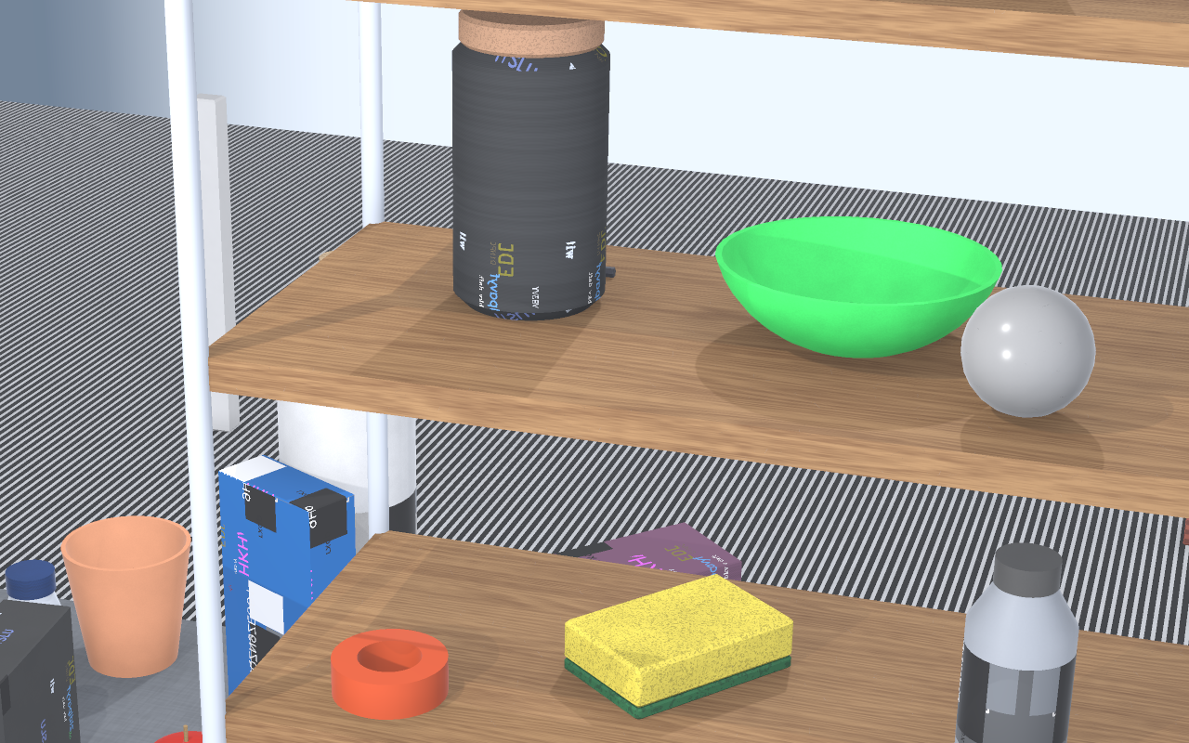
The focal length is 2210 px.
Measured from the camera, the spot at pixel (x=256, y=324) is 104.4 cm away.
The ball at (x=1027, y=351) lies at a distance from the bowl at (x=856, y=276) of about 17.6 cm.
The range from the camera to the bowl at (x=856, y=276) is 108.5 cm.
Of the ball at (x=1027, y=351) and the sponge at (x=677, y=645), the more distant from the viewpoint is the sponge.
From the viewpoint of this photo, the spot at pixel (x=252, y=693) is 109.0 cm away.
Between the spot at pixel (x=800, y=403) and the spot at pixel (x=167, y=393), the more distant from the lens is the spot at pixel (x=167, y=393).
From the lens, the spot at pixel (x=447, y=581) is about 120.7 cm away.
From where the picture was taken, the spot at pixel (x=1148, y=408) is about 96.7 cm away.
